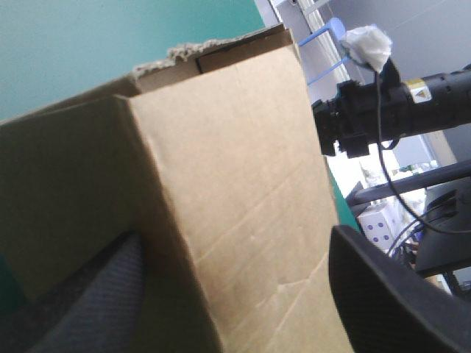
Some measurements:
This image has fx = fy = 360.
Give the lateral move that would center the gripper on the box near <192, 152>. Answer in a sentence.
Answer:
I'd say 0.6 inches to the left.
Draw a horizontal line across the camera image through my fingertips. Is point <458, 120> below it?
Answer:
No.
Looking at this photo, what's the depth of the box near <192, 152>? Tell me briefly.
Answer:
Roughly 4.8 inches from the viewpoint.
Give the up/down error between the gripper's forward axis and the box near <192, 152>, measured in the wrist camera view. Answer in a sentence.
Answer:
I'd say 1.2 inches up.
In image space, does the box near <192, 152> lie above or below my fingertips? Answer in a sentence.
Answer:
The box near <192, 152> appears above the fingertips in the image.
